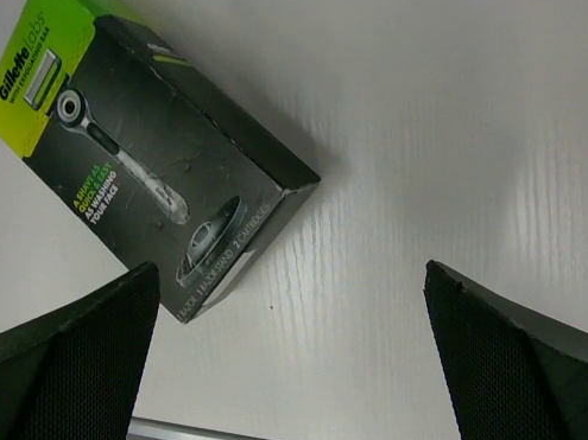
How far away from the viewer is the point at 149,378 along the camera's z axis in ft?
1.096

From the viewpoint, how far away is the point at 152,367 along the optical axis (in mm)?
331

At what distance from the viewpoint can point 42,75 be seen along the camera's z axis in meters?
0.251

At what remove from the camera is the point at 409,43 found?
23.4 cm

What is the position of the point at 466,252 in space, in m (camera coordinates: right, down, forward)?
(0.091, 0.017, 0.244)

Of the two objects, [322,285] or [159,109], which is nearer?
[159,109]

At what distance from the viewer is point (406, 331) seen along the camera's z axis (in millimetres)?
263

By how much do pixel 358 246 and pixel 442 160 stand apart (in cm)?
6.6

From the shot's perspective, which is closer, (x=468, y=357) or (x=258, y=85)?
(x=468, y=357)

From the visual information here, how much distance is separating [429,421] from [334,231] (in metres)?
0.122

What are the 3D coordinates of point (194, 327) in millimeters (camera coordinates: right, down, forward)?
(-67, 72, 312)

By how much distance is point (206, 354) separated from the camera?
1.026 ft

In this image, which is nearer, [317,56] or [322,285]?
[317,56]

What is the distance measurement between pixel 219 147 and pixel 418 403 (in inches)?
7.20

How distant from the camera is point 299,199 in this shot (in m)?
0.248

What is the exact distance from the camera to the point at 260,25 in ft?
0.847

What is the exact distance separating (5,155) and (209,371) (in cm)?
22.0

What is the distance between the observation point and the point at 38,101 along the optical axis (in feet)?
0.834

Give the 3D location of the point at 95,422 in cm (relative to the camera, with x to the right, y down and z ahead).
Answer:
(-4.4, 4.5, 10.4)

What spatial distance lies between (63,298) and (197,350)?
117 mm

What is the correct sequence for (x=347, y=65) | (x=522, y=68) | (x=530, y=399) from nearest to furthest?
1. (x=530, y=399)
2. (x=522, y=68)
3. (x=347, y=65)

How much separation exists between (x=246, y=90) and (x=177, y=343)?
0.576 feet

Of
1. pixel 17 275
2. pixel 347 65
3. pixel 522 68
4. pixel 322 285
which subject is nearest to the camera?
pixel 522 68
